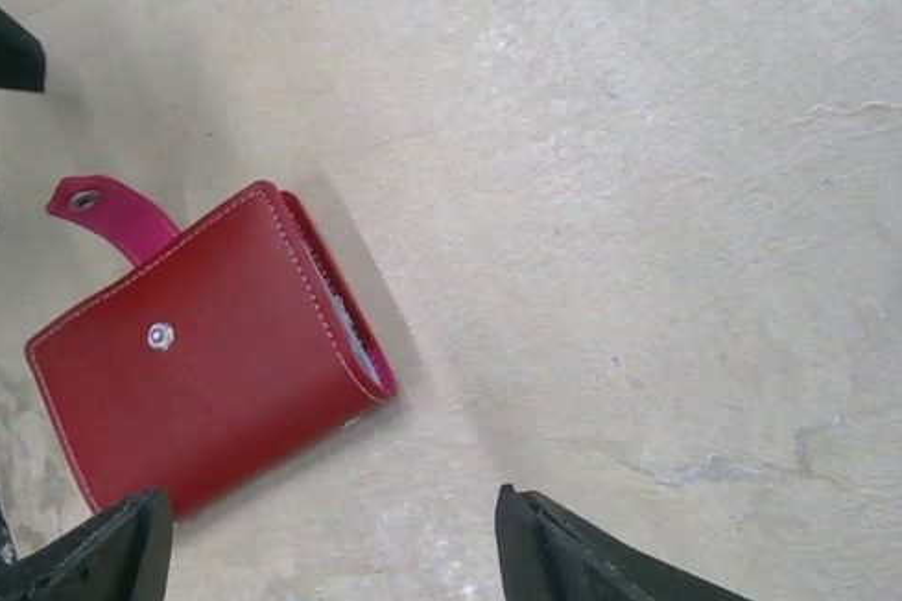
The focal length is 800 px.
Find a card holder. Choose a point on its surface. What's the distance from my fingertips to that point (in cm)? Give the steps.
Where the fingertips would meet: pixel (334, 475), depth ~ 14.8 cm
Card holder: pixel (207, 367), depth ~ 23.5 cm
Ahead = object depth - fingertip depth = 23.5 - 14.8 = 8.7 cm
Right of the fingertips ~ -3.8 cm
Down from the fingertips ~ -1.6 cm
Distance = sqrt(ahead**2 + right**2 + down**2) = sqrt(8.7**2 + (-3.8)**2 + (-1.6)**2) = 9.6 cm
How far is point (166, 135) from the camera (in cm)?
27.9
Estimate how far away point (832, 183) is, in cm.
19.2
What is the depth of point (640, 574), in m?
0.095
